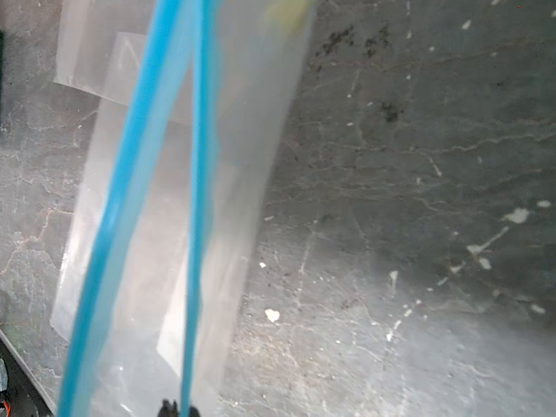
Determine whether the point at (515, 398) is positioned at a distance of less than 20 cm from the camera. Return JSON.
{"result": true}
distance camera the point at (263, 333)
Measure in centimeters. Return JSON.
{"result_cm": 20.1}
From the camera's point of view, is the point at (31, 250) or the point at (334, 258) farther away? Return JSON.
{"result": "point at (31, 250)"}
